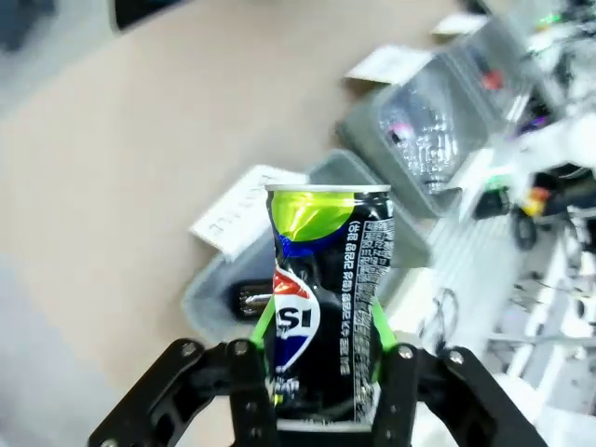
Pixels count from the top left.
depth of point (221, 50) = 21.1 in
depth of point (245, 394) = 3.5 in
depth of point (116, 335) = 13.7 in
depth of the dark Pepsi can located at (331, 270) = 4.7 in
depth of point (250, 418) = 3.1 in
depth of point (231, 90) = 20.6 in
